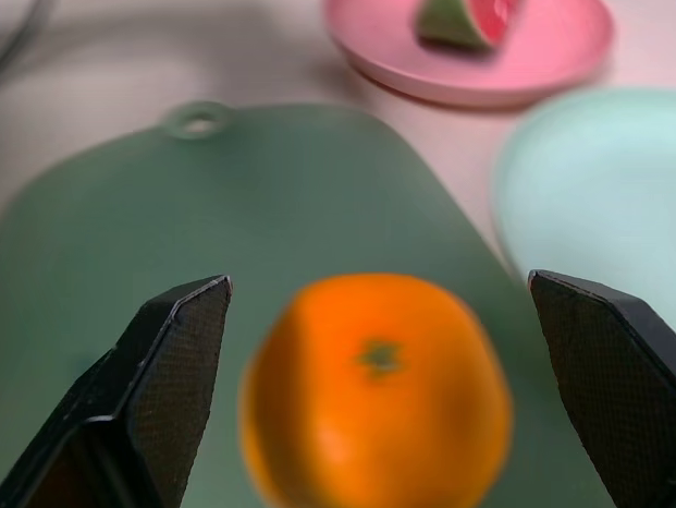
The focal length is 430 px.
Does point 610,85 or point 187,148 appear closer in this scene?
point 187,148

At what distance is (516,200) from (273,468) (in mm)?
166

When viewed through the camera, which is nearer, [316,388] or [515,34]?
[316,388]

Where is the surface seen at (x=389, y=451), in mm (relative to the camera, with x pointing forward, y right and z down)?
(93, 11, 43)

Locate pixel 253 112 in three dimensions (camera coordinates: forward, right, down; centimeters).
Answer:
(24.6, -4.8, -8.1)

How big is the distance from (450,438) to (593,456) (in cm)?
3.0

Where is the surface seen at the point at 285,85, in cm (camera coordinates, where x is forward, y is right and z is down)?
(26.4, -3.2, -10.3)

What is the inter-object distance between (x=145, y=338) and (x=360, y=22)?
298 millimetres

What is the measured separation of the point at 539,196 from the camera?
0.21 metres

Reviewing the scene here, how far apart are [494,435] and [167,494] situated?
0.07 meters

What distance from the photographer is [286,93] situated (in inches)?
10.21

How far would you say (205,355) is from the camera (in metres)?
0.08

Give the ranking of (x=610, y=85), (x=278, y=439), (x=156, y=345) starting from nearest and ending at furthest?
(x=156, y=345)
(x=278, y=439)
(x=610, y=85)

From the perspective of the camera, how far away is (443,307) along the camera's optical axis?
114 millimetres

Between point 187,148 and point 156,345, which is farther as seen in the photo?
point 187,148

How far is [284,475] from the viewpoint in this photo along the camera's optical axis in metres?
0.10

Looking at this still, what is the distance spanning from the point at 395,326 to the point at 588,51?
0.863 ft

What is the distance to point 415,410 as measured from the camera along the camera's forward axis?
0.320 ft

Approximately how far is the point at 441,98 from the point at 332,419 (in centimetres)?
21.5

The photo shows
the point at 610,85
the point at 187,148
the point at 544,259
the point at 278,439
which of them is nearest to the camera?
the point at 278,439

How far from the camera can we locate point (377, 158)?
22.5 centimetres

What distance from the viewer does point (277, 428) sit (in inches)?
3.89

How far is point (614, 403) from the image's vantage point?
71mm
